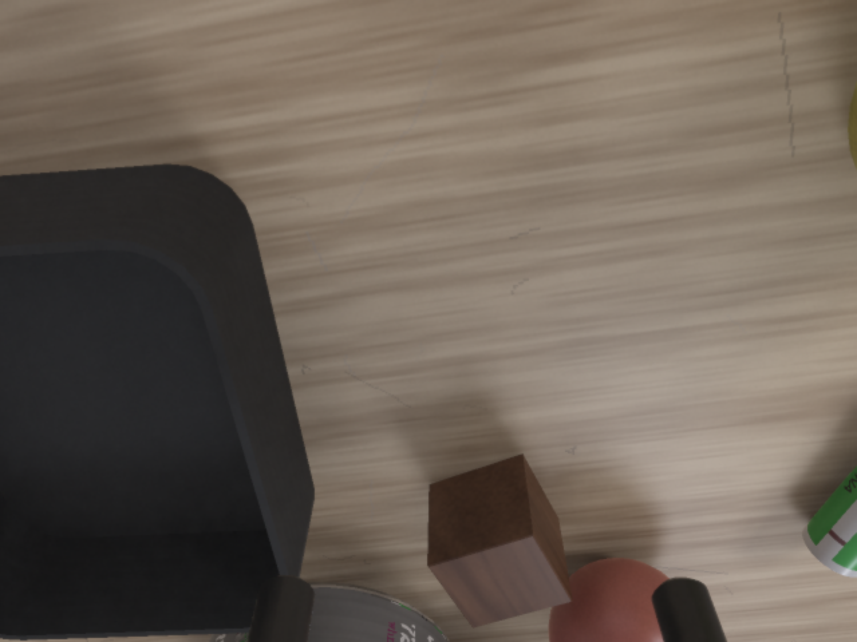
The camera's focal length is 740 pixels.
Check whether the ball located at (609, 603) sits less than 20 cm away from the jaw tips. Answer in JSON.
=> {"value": true}
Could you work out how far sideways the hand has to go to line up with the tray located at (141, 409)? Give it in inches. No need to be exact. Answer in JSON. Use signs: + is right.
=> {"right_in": -3}
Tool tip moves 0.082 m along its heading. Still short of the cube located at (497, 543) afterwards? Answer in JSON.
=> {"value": false}
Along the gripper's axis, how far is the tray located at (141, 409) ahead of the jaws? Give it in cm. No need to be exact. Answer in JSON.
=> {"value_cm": 6}
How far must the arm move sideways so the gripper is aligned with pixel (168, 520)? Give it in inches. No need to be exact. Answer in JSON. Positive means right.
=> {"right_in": -3}
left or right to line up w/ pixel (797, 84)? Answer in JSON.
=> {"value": "right"}
